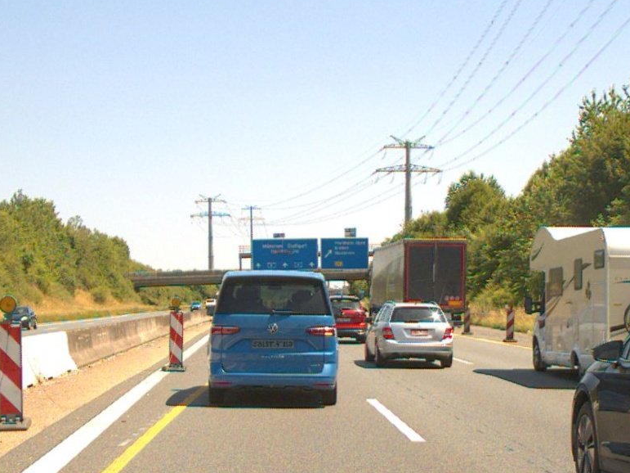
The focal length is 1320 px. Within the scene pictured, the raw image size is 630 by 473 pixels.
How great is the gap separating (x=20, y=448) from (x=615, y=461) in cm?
616

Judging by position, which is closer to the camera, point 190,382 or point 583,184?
point 190,382

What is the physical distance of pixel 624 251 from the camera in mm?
22830

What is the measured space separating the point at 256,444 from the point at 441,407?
5.56m

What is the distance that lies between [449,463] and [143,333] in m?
34.3

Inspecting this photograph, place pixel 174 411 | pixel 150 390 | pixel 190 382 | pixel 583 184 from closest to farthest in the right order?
pixel 174 411 < pixel 150 390 < pixel 190 382 < pixel 583 184

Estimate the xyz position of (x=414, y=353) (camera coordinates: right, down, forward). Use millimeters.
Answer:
(2224, 2494, 29502)

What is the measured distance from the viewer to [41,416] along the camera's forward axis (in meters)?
16.7

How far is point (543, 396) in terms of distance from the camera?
20895 mm

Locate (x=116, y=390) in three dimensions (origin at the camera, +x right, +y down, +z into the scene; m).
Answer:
(-3.19, 2.36, 21.07)

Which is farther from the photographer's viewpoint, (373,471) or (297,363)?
(297,363)

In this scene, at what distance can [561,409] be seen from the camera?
18.6m

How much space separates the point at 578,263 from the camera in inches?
1001

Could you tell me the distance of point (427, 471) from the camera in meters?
11.6

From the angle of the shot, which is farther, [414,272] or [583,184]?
[583,184]

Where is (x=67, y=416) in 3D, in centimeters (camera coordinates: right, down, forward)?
(-310, 213, 1638)

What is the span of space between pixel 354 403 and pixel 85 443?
6.38 meters

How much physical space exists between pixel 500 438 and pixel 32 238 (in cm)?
579

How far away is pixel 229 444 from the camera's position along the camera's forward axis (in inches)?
536

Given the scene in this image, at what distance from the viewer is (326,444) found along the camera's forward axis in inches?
540

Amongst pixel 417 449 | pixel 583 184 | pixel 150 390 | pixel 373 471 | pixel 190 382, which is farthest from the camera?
pixel 583 184

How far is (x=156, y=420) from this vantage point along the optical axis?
1628 cm

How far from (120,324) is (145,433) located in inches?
963
